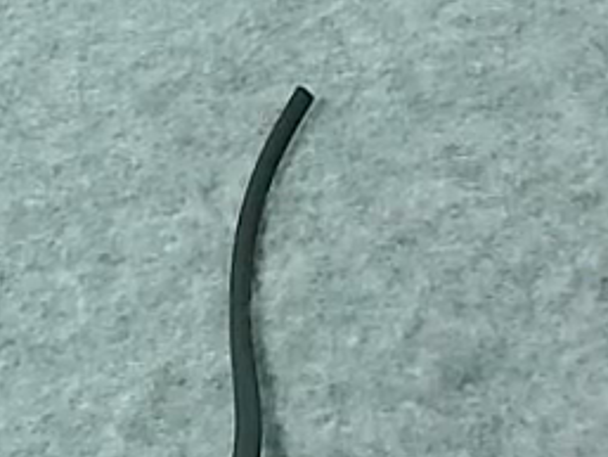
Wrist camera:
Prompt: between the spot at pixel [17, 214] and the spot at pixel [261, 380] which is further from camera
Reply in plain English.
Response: Looks like the spot at pixel [17, 214].

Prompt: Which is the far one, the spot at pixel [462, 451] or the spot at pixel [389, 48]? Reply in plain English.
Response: The spot at pixel [389, 48], I'd say.

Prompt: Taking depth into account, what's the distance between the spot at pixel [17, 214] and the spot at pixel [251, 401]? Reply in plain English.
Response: Looks like 11.2 cm.

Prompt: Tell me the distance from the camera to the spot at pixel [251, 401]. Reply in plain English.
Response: Roughly 22.1 cm from the viewpoint.

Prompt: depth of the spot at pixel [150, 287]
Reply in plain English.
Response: That's 26.3 cm.

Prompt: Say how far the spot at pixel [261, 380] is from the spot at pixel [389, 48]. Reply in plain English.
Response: roughly 9.8 cm

